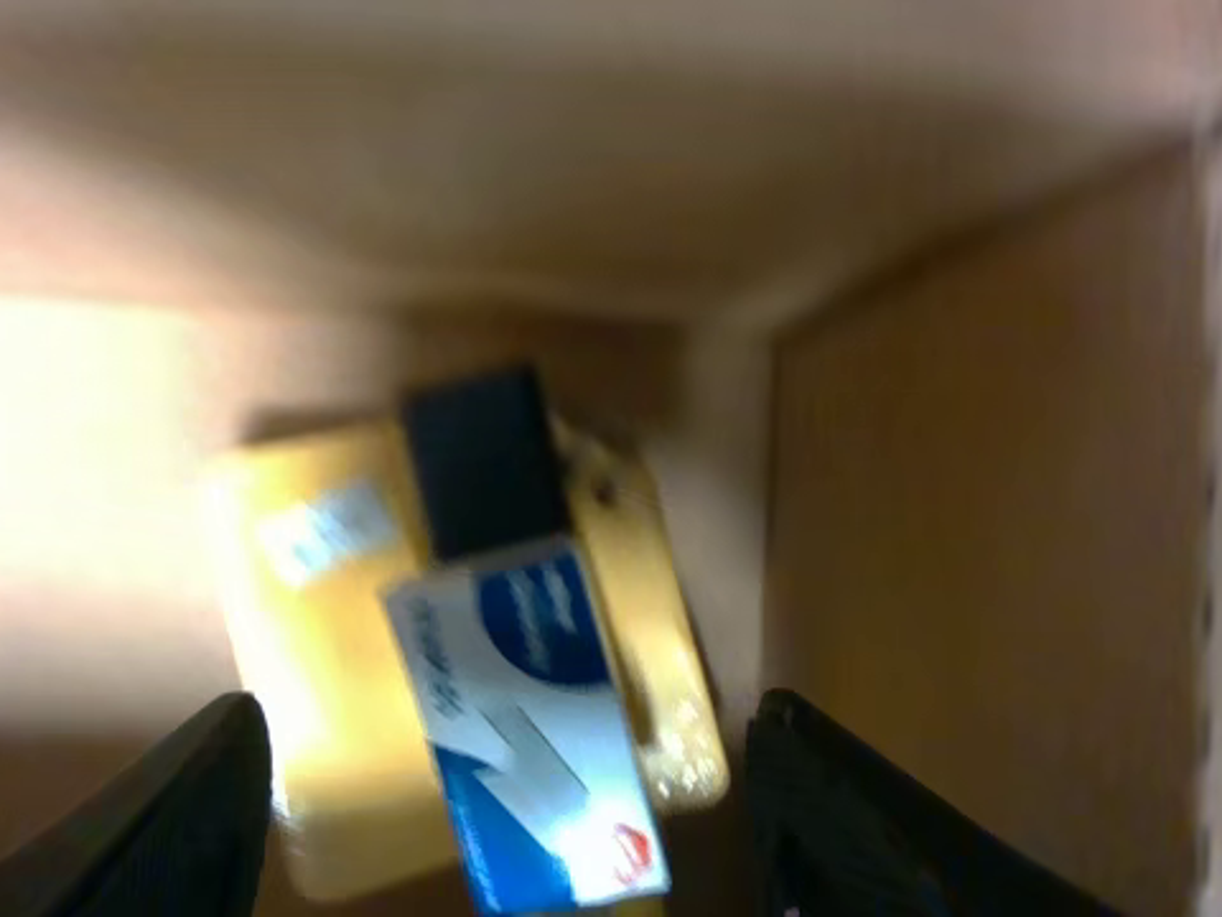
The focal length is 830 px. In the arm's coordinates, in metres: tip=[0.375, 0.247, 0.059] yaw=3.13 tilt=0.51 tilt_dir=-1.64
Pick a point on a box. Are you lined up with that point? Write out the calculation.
Box: at (500, 635)
Where the gripper would land: (496, 714)
Gap right in the picture: about 0.000 m
Gap up in the picture: about 0.011 m
Picture right, in the arm's axes = (cos(yaw), sin(yaw)) = (cos(3.13), sin(3.13)) = (-1.000, 0.012)
Picture up, in the arm's axes = (-sin(yaw), cos(yaw)) = (-0.012, -1.000)
Move = gap right * picture right + gap up * picture up = 0.000 * (-1.000, 0.012) + 0.011 * (-0.012, -1.000) = (0.000, -0.011) m
Goal = tip + move = (0.375, 0.247) + (0.000, -0.011) = (0.375, 0.236) m
Distance to move = sqrt(0.000^2 + (-0.011)^2) = 0.011 m
Lined up (within 0.02 m)? 0.011 < 0.02, so yes
